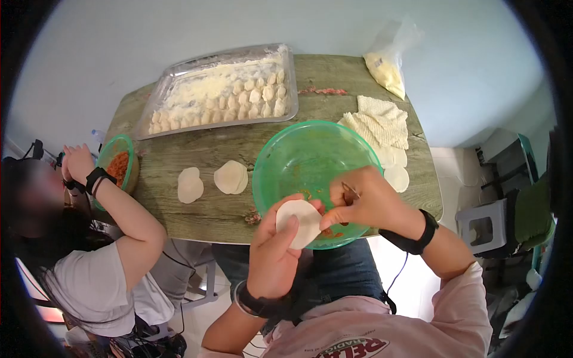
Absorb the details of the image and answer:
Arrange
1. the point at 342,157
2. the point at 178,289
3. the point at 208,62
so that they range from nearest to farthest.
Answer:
the point at 342,157 < the point at 178,289 < the point at 208,62

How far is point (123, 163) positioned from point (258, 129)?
437mm

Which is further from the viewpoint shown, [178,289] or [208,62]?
[208,62]

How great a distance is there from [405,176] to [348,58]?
1.458 ft

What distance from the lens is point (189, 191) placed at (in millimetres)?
390

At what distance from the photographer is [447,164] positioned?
1101 millimetres

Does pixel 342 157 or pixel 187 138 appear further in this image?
pixel 187 138

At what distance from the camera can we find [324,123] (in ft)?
1.191

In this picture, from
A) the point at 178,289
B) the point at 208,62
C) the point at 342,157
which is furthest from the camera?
the point at 208,62

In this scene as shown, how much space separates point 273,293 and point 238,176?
10.32 inches

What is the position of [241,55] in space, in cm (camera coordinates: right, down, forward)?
(-14.4, -40.4, 52.9)

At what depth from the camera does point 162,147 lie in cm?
43.9

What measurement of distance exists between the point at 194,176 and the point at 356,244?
0.492 metres

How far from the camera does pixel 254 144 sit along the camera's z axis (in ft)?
1.406

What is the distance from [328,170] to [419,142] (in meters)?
0.297

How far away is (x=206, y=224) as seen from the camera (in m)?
0.361

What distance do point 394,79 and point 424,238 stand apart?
0.502 metres

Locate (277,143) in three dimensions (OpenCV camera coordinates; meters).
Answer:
(-0.010, -0.053, 0.339)

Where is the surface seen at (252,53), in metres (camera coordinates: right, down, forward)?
(-0.104, -0.407, 0.529)

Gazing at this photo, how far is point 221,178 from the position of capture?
39.3 centimetres

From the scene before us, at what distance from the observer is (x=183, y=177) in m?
0.403

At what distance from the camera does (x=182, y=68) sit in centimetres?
53.3
